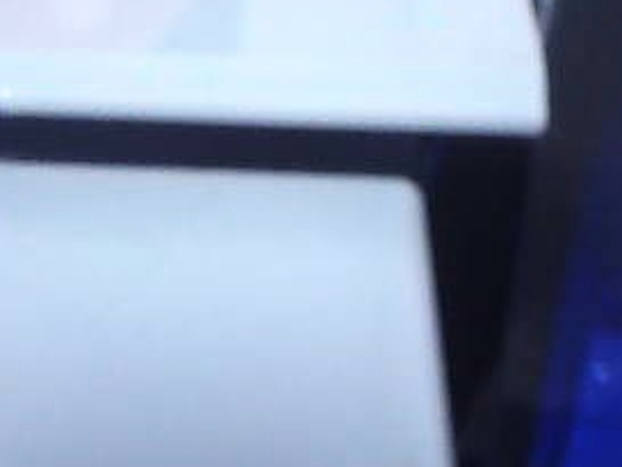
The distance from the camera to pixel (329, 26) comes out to 7.1 centimetres.
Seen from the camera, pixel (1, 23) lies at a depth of 7.0 centimetres.
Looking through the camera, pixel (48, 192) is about 6.5 centimetres away.
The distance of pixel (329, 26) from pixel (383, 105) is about 0.9 centimetres.
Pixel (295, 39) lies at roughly 7.0 centimetres from the camera.
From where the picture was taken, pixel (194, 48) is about 6.9 centimetres away.
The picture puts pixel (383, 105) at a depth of 6.5 centimetres.
